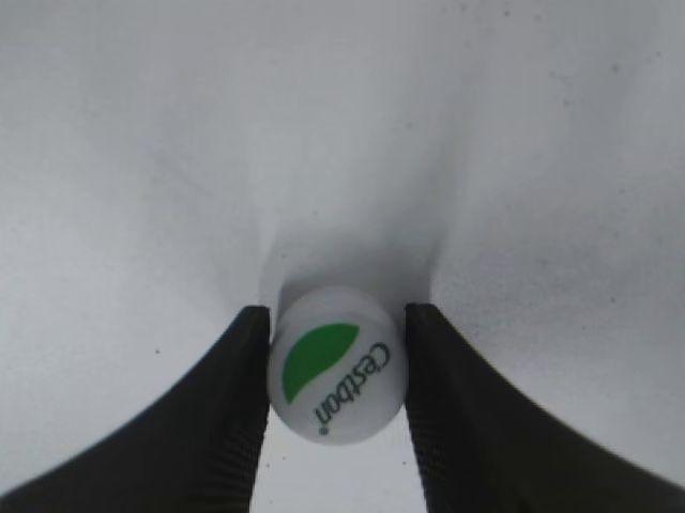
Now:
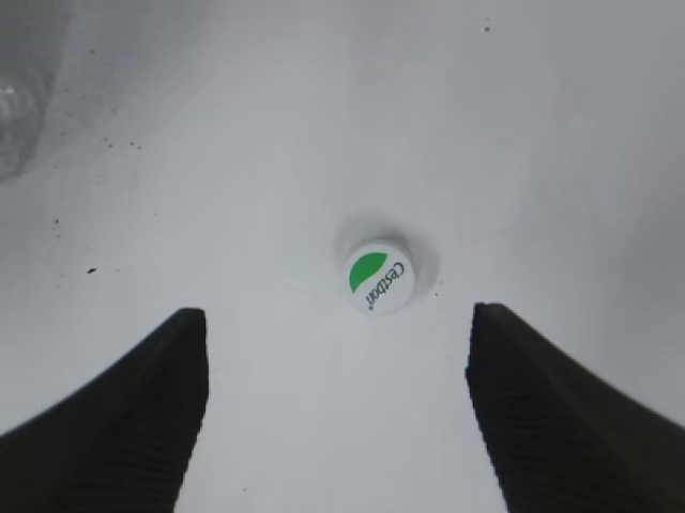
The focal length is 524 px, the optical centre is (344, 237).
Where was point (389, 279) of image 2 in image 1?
[360, 375]
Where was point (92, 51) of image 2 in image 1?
out of view
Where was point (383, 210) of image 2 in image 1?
[348, 236]
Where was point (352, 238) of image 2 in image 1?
[292, 287]
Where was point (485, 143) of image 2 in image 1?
[554, 104]
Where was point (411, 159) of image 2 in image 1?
[400, 139]
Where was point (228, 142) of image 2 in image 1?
[36, 109]
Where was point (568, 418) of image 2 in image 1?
on the gripper
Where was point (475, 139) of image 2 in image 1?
[534, 95]
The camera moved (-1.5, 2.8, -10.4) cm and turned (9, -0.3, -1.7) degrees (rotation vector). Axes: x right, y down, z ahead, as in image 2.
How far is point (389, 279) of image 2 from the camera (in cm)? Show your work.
Same point in image 1: (360, 375)
Lens distortion: small
Without the rotation = (360, 375) rotated by (-9, 0.3, 1.7) degrees = (358, 468)
Shift in y = 468 - 279 = 189 px
Pixels from centre = 468 - 237 = 231 px
Depth = (focal length · move down - pixels from centre · move ahead) / shift = (524 · 2.8 - 231 · (-10.4)) / 189 = (1467.2 - (-2402.4)) / 189 = 3869.6 / 189 = 20.5 cm
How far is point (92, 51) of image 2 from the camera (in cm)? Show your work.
Same point in image 1: out of view, so can't triangulate
Depth ≈ 21.7 cm
